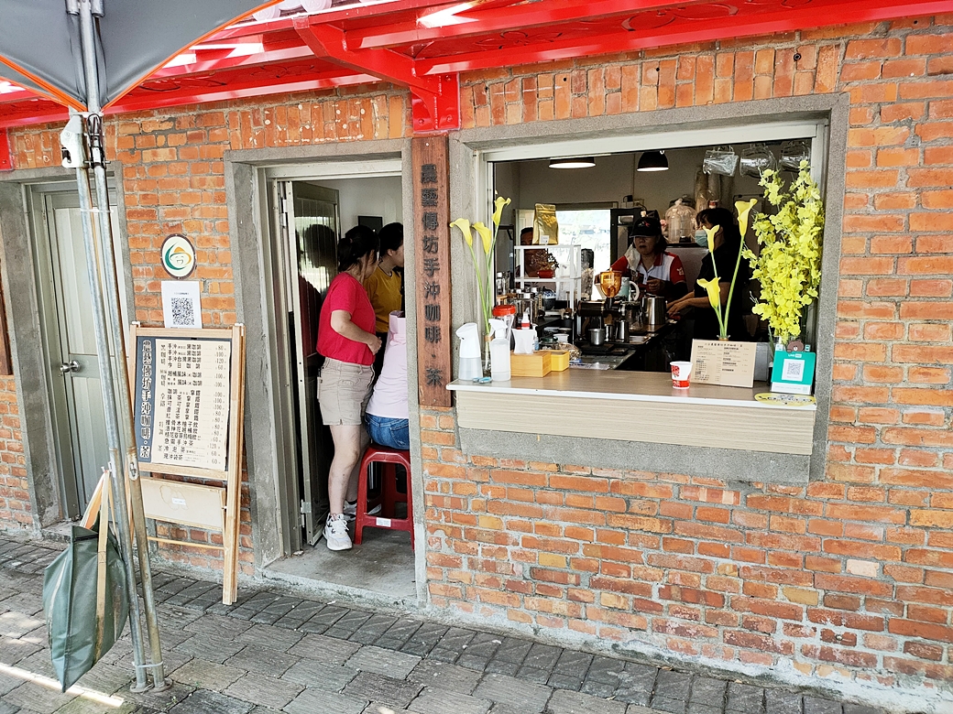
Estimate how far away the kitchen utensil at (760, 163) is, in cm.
332.8
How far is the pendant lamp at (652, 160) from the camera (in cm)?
764.8
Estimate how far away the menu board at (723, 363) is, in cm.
307.4
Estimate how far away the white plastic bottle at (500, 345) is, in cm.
334.6
